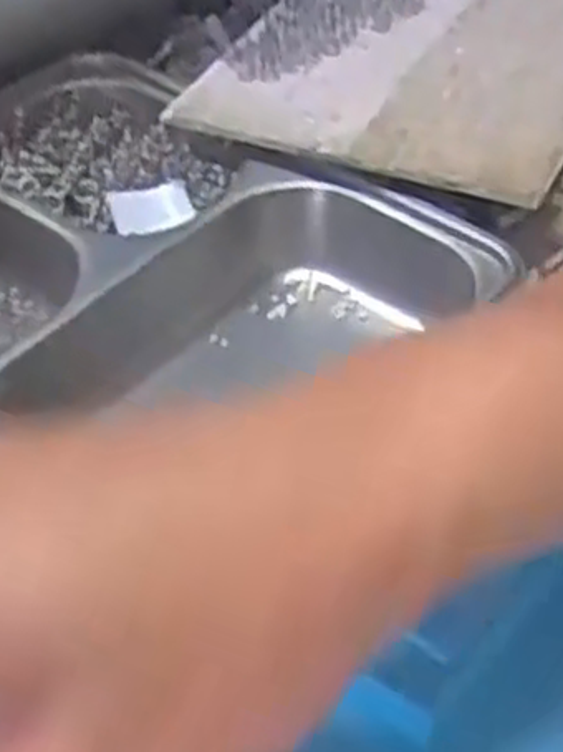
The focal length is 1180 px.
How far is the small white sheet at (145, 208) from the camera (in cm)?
42.4
